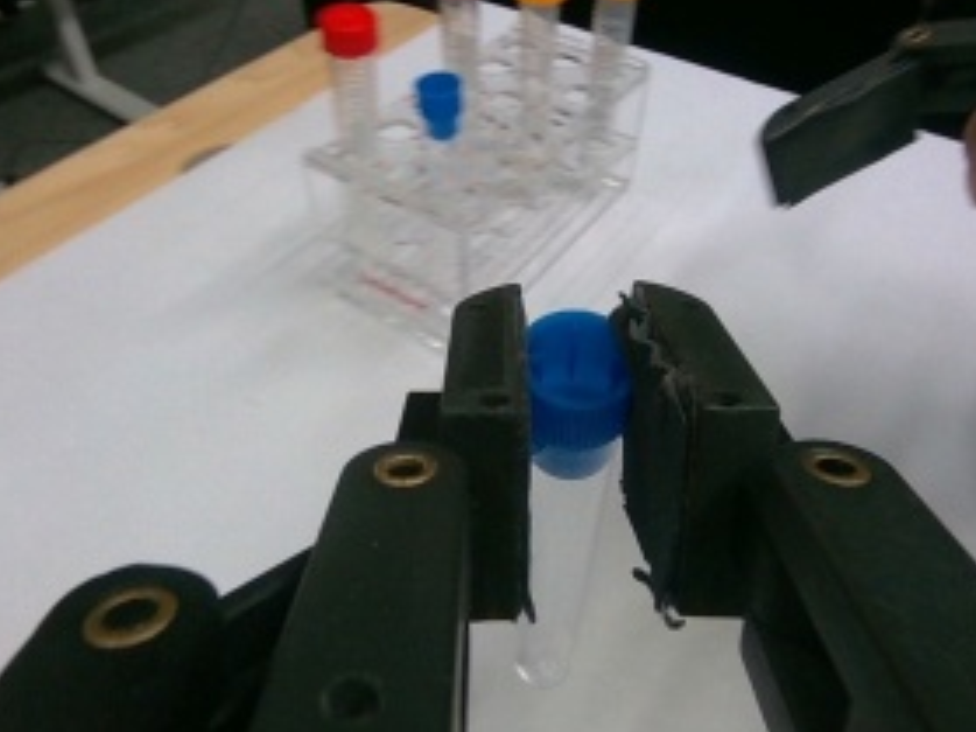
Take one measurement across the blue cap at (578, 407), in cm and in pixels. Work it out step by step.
Real size ≈ 2.1 cm
Edge pixels: (578, 313), (578, 474)
Size in pixels = 474 − 313 = 161 px
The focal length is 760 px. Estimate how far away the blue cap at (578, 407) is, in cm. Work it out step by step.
Depth = focal length × real size ÷ size in pixels = 760 × 2.1 ÷ 161 = 9.9 cm
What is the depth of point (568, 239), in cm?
38.4
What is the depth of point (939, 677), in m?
0.047
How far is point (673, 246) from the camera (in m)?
0.384
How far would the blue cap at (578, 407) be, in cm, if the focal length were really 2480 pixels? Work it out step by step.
Depth = focal length × real size ÷ size in pixels = 2480 × 2.1 ÷ 161 = 32.3 cm
